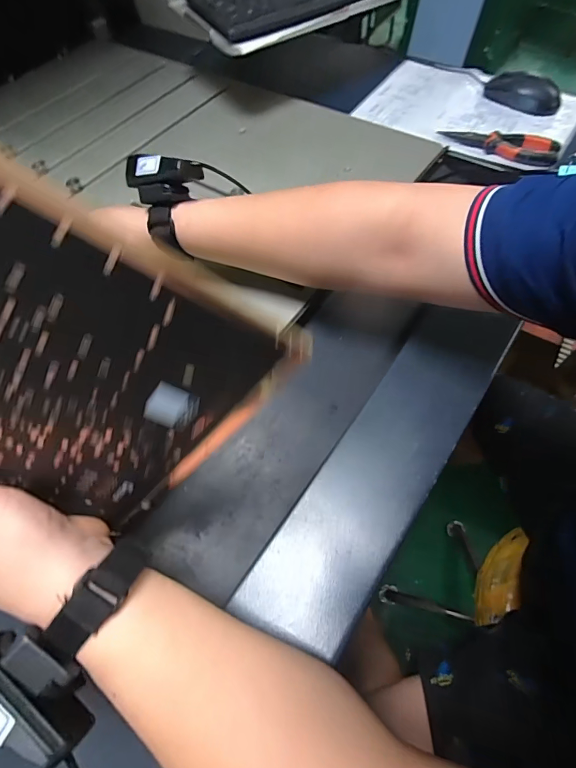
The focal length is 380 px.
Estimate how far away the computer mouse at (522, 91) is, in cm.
56.3
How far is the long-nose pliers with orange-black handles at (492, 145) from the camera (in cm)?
52.2
